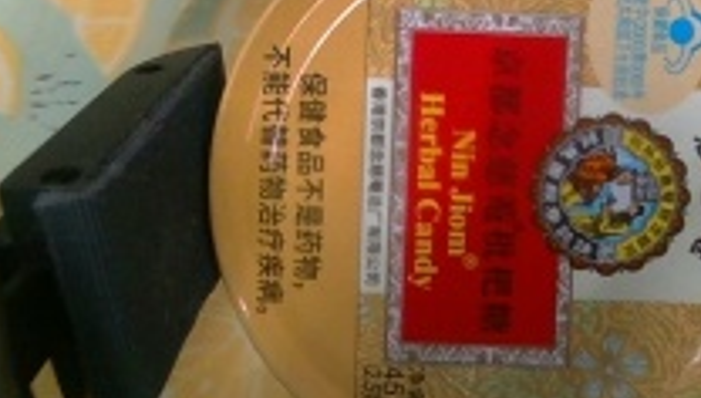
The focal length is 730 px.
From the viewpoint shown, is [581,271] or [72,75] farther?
[72,75]

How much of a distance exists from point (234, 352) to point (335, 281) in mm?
74

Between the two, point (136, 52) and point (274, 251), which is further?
point (136, 52)

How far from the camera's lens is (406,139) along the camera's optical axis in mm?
76

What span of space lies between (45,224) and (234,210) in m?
0.019

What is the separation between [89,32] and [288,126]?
109 millimetres

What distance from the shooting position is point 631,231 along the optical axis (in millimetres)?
74

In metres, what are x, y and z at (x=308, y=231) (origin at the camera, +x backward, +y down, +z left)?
(-0.079, 0.003, 0.004)

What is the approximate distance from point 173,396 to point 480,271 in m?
0.091

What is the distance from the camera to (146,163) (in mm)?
77

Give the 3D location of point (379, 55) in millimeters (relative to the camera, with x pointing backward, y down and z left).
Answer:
(-76, -15, -3)

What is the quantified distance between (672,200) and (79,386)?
63mm

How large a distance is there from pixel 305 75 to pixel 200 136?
0.018 metres

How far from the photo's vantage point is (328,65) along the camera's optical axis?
77 millimetres

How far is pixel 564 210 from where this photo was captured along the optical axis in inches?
2.95

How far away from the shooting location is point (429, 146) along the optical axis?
0.250ft

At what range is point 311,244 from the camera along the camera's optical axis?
0.080m

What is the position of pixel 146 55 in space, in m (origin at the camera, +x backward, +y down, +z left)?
(-0.168, -0.032, 0.045)

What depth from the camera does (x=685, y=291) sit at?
0.074 meters

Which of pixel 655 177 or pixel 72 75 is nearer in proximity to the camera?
pixel 655 177

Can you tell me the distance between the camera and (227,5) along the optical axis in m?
0.169
